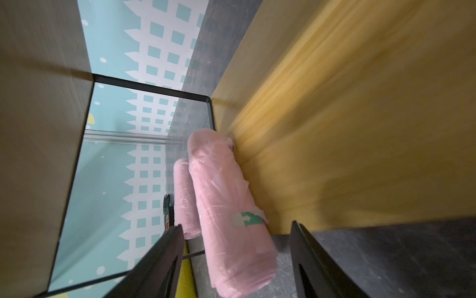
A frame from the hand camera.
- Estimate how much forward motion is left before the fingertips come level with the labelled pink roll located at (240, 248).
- 0.011 meters
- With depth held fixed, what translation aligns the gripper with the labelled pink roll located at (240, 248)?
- Right by 0.004 meters, down by 0.024 meters
